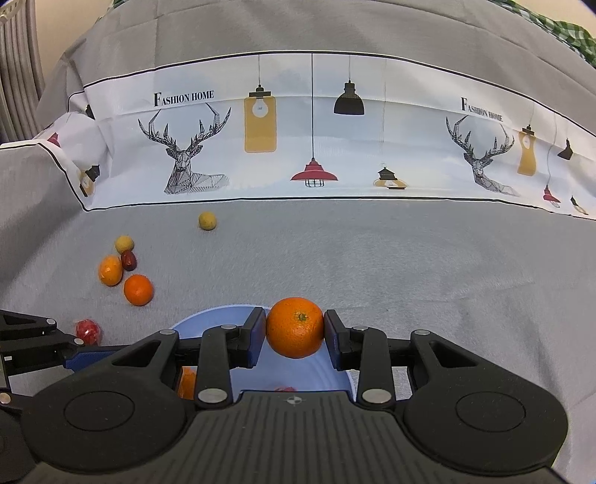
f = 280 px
- deeper object, the spot at pixel (189,92) vs the spot at pixel (220,340): spot at pixel (189,92)
- lens-to-spot at pixel (93,155) distance (inches): 17
- farther target (the spot at pixel (241,161), the spot at pixel (236,210)): spot at pixel (241,161)
- the spot at pixel (451,285) depth from viewpoint (inches): 12
